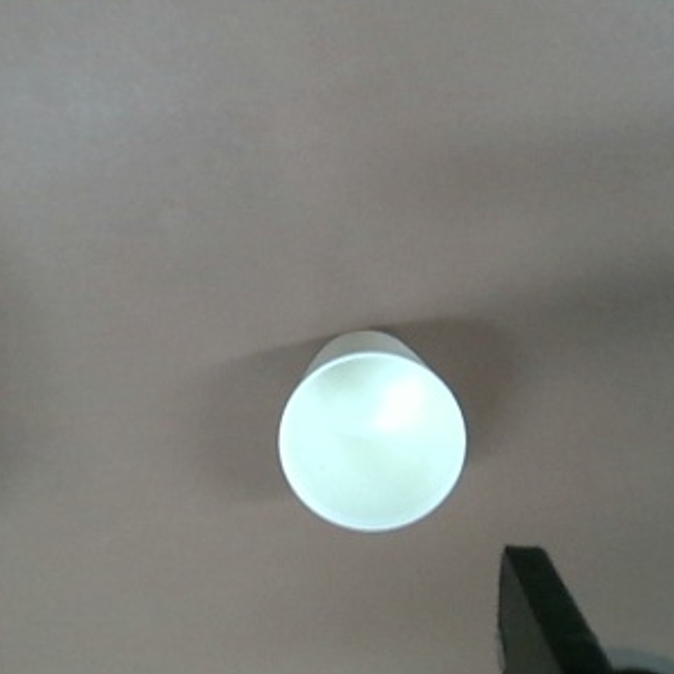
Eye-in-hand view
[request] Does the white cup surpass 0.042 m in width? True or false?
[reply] True
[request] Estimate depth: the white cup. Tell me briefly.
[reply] From the viewpoint of this photo, the white cup is 0.359 m away.
